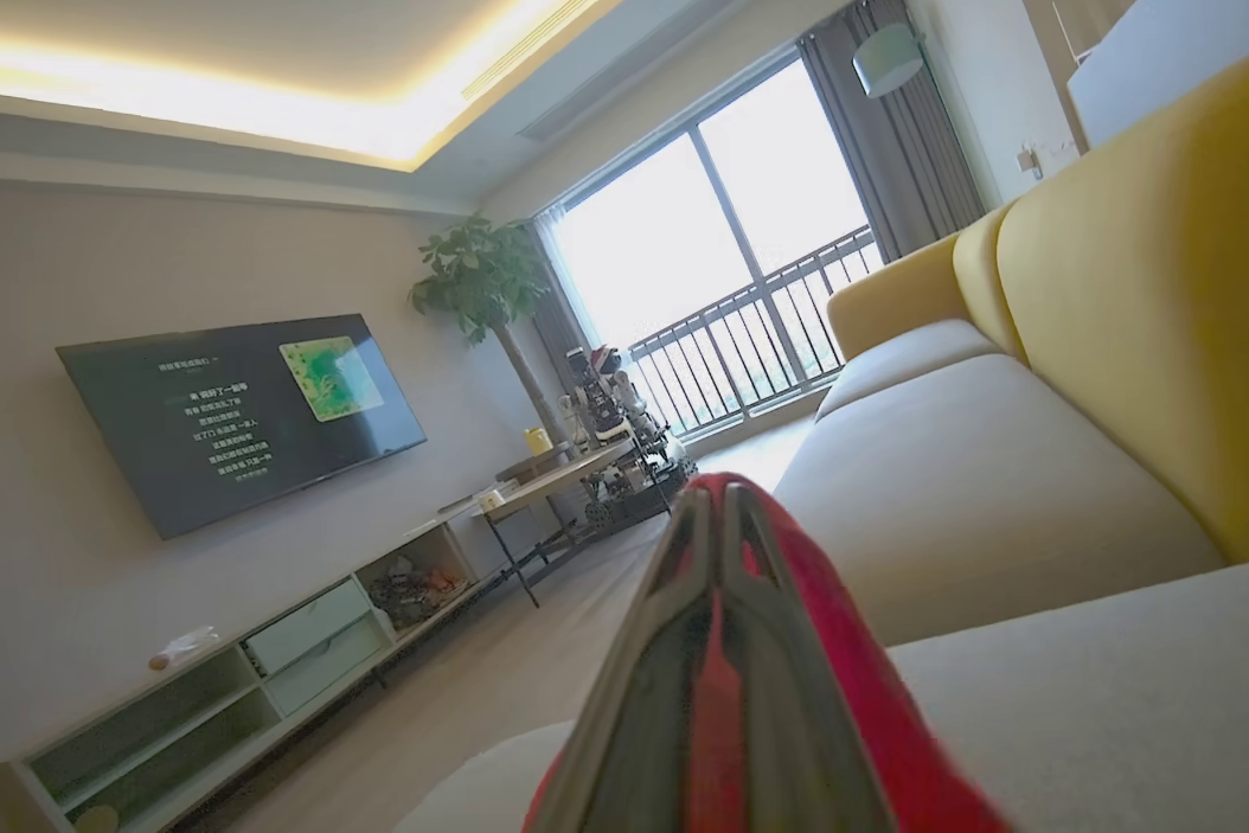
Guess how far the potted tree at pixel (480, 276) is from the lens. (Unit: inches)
139.3 inches
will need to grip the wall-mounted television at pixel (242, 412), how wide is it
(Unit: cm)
74.5 centimetres
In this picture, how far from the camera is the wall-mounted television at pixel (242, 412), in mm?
2326 millimetres
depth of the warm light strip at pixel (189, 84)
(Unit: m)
2.313 metres
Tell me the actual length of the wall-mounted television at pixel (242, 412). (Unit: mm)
1226 millimetres
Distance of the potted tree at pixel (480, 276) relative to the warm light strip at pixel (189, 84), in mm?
1521 millimetres
